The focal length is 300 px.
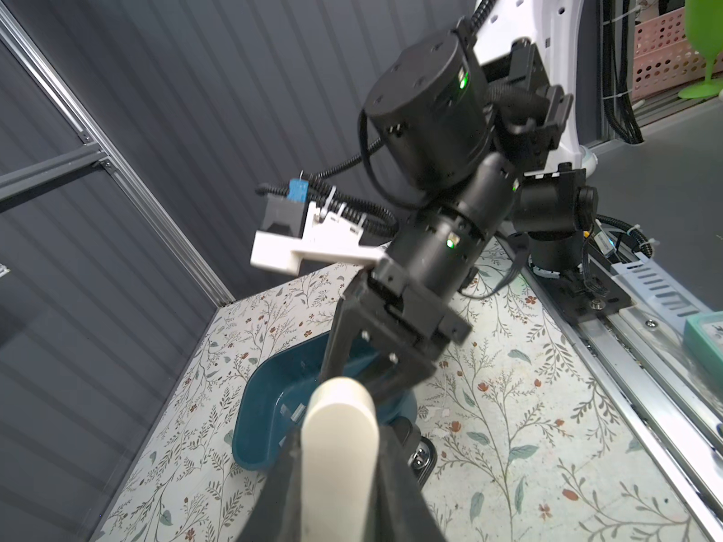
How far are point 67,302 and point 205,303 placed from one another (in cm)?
34.6

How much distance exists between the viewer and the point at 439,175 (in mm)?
189

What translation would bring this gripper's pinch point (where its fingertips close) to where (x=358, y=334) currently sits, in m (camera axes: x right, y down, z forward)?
(0.006, -0.015, 0.090)

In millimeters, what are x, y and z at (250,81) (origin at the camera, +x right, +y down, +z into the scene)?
(-229, -362, 605)

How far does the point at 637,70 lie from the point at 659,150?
9.90 inches

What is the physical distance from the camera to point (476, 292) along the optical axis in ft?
1.636

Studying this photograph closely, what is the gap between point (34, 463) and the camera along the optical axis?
16.52 inches

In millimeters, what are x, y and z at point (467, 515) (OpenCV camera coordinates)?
(98, 214, 294)

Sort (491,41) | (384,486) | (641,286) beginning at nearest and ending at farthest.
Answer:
1. (384,486)
2. (491,41)
3. (641,286)

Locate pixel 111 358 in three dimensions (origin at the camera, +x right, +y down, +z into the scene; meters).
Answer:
(-0.498, 0.163, 0.566)

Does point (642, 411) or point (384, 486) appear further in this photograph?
point (642, 411)

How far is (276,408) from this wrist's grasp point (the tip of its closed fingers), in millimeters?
427

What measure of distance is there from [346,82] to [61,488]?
0.823 meters

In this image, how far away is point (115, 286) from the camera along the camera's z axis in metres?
0.611

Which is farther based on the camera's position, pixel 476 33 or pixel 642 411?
pixel 642 411

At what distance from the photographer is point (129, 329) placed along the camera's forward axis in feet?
2.013

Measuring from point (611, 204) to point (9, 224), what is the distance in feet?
3.284

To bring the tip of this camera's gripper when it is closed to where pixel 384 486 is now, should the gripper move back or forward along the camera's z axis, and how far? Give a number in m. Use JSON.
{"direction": "back", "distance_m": 0.022}

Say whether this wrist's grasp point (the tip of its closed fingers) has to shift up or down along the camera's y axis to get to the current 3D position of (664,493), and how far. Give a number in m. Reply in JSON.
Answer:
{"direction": "down", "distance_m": 0.114}

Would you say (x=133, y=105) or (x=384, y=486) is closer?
(x=384, y=486)

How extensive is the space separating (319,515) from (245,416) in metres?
0.393

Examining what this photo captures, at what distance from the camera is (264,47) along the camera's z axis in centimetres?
57.6

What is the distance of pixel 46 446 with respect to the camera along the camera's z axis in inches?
17.22

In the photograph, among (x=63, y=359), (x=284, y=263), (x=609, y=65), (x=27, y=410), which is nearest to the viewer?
(x=284, y=263)

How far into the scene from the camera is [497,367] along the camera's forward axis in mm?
392

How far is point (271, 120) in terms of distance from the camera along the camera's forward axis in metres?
0.647

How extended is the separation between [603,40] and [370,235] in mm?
660
